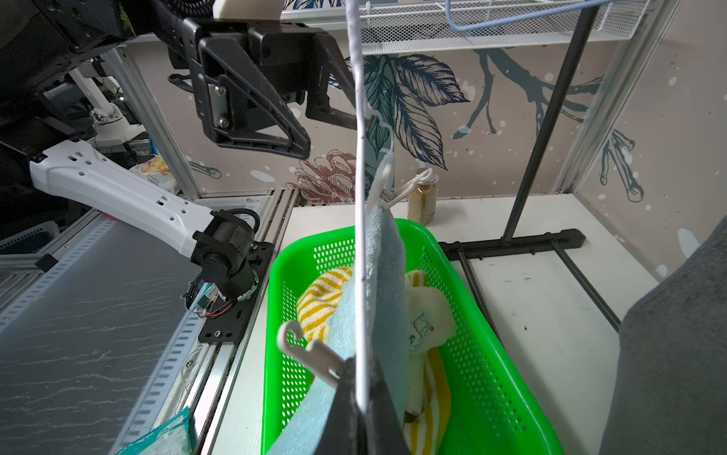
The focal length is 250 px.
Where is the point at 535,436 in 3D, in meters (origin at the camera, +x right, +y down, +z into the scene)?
(0.164, 0.186, 0.239)

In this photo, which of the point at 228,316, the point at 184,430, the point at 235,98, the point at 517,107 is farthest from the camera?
the point at 517,107

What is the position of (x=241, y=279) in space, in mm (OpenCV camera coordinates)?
(-210, 90, 447)

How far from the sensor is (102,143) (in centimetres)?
102.0

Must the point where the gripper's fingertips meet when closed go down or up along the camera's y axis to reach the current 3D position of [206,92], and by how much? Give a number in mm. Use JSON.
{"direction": "up", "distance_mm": 130}

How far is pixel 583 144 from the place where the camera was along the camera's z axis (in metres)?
0.61

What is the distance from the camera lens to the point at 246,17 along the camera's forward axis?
18.0 cm

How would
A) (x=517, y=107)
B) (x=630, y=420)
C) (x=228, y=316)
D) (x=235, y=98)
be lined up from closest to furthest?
1. (x=235, y=98)
2. (x=630, y=420)
3. (x=228, y=316)
4. (x=517, y=107)

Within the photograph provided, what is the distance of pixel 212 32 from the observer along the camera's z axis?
0.16m

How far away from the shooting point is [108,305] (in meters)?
0.48

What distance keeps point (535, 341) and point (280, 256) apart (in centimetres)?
41.4

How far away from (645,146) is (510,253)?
332 mm

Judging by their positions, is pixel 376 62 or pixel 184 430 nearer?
pixel 184 430

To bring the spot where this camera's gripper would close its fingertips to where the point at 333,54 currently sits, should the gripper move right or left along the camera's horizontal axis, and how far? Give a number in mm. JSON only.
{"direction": "left", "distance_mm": 24}

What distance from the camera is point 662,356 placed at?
26.6cm

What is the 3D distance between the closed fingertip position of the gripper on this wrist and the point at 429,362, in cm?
30.4

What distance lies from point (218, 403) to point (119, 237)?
516 millimetres

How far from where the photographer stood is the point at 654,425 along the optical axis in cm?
24.2

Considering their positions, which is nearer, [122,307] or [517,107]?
[122,307]

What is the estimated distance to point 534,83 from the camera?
55.3 centimetres

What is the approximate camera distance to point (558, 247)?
498 millimetres

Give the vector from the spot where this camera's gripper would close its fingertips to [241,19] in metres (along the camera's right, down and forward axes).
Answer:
(-0.085, -0.185, 0.085)

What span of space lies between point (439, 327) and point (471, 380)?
6.9 cm

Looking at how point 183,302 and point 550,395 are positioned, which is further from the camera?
point 183,302

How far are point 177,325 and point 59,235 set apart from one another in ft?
1.67

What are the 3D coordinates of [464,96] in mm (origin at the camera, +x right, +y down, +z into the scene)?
(231, -268, 573)

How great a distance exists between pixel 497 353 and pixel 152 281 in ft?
2.05
